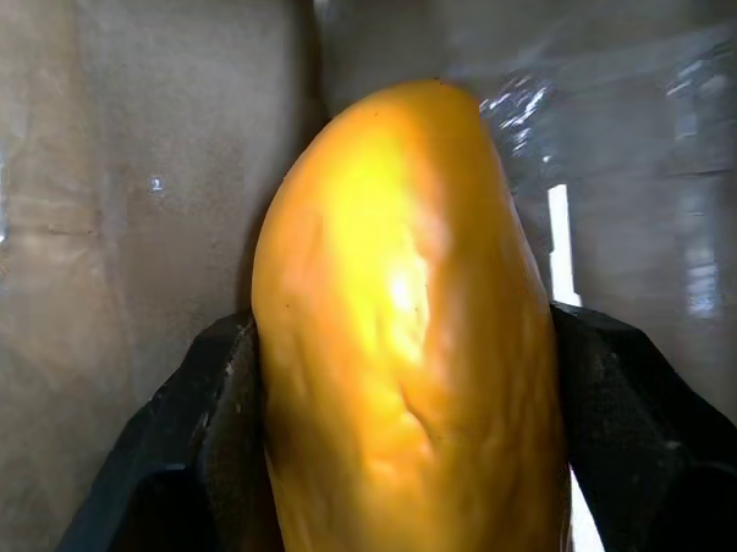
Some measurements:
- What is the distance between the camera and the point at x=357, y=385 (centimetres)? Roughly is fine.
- About 7 centimetres.
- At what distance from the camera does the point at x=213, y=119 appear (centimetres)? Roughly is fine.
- It's about 9 centimetres away.
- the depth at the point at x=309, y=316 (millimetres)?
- About 72 millimetres from the camera.
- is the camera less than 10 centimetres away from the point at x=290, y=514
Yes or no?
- Yes
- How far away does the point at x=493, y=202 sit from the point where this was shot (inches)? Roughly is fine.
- Maybe 3 inches.
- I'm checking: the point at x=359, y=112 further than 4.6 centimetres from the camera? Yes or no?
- Yes
